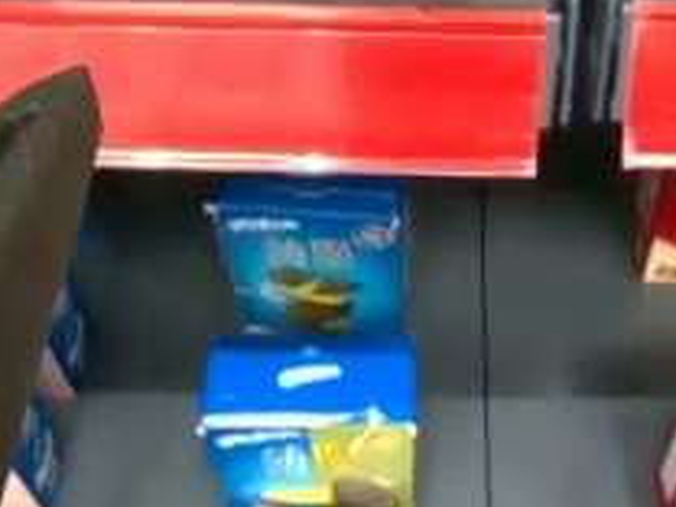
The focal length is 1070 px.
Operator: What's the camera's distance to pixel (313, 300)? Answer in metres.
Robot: 0.59 m
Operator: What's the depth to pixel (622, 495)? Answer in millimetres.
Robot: 586 mm
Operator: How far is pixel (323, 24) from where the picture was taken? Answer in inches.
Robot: 9 in
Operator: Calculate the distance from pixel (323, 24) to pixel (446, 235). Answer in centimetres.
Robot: 44 cm
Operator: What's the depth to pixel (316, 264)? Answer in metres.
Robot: 0.57 m
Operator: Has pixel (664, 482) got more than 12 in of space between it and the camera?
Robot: yes
